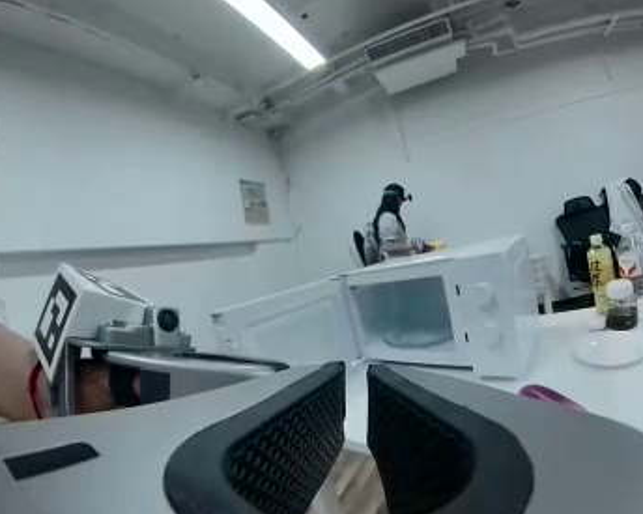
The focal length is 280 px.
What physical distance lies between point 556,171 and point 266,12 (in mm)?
3053

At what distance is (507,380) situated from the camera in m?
0.463

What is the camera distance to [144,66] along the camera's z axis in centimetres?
204.9

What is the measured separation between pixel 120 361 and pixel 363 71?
342.1cm

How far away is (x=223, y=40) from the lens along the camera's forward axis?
7.252 ft

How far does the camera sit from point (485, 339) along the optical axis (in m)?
0.464

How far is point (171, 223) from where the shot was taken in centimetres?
243.1

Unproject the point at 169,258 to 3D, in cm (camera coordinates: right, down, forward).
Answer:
(-135.0, 3.6, 239.6)

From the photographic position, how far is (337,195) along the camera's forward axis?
3.601 meters

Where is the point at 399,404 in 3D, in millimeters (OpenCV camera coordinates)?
(24, 49, 86)

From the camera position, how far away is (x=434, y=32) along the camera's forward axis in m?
2.027

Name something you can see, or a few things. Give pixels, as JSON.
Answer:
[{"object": "eggplant", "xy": [554, 397]}, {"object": "microwave", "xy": [443, 303]}]

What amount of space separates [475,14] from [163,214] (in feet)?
11.964

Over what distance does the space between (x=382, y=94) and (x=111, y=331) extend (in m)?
3.727

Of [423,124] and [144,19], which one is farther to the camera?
[423,124]

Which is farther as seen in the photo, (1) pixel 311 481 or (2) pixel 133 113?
(2) pixel 133 113

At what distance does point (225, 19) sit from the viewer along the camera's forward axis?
1.966 meters

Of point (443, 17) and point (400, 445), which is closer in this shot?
point (400, 445)
